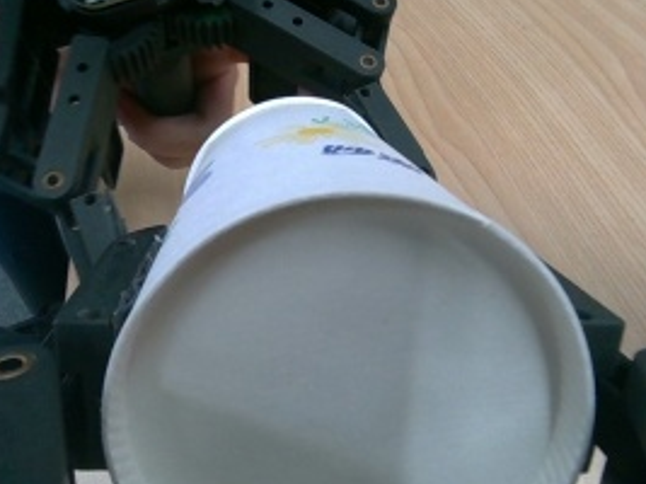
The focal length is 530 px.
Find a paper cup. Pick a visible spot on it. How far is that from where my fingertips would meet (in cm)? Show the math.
Where the fingertips would meet: pixel (304, 264), depth ≈ 11.2 cm
Paper cup: pixel (352, 369), depth ≈ 6.8 cm
Forward = object depth − fingertip depth = 6.8 − 11.2 = -4.4 cm
Right of the fingertips ≈ 0.3 cm
Down from the fingertips ≈ 1.1 cm
Straight-line distance = √(forward² + right² + down²) = √((-4.4)² + 0.3² + 1.1²) = 4.5 cm
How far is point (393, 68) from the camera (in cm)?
34.4
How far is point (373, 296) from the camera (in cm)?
6.6
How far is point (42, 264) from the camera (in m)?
0.495
